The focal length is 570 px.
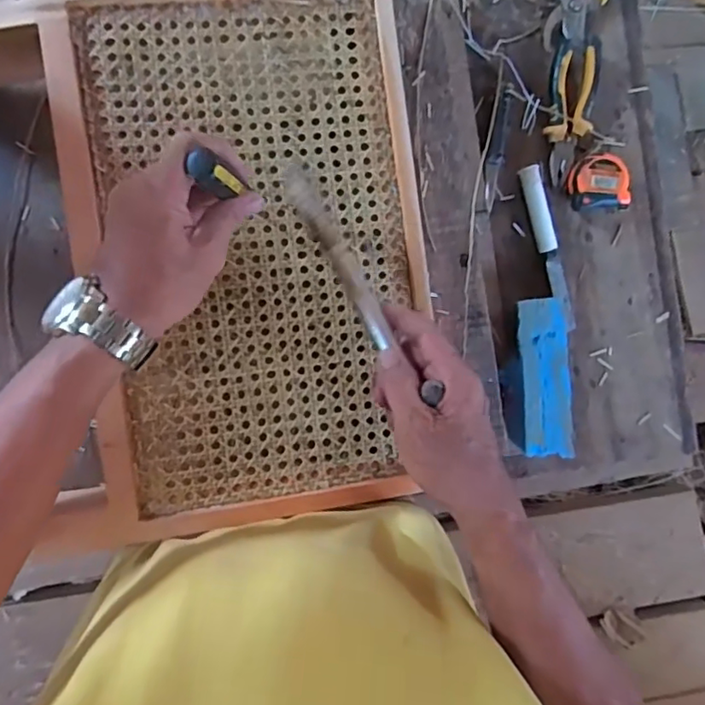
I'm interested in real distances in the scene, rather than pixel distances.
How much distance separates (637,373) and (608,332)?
0.188 feet

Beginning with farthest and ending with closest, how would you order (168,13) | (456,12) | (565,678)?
(456,12)
(168,13)
(565,678)

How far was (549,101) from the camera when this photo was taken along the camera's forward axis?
640 mm

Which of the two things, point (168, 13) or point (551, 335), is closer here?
point (168, 13)

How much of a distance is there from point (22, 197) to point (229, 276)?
281 mm

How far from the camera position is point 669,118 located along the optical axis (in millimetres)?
1372

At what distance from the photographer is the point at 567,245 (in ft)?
2.165

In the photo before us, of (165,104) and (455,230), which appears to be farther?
(455,230)

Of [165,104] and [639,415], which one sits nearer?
[165,104]

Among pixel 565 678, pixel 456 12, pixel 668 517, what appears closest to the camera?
pixel 565 678

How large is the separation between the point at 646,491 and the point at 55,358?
1.503 meters

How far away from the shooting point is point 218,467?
0.516 metres

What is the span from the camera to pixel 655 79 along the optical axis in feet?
4.349

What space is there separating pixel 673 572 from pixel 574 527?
0.278 metres

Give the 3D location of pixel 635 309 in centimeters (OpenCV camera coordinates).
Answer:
(32.8, -5.0, 66.6)

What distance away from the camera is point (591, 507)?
1439 mm

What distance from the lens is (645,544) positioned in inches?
56.72

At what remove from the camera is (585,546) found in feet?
4.709

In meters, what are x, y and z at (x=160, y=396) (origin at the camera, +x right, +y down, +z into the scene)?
(-0.169, 0.038, 0.505)

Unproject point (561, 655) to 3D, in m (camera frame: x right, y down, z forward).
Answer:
(0.129, 0.186, 0.359)

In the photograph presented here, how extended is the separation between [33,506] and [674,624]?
1691mm

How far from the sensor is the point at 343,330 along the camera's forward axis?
531mm

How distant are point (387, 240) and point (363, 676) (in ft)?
1.196
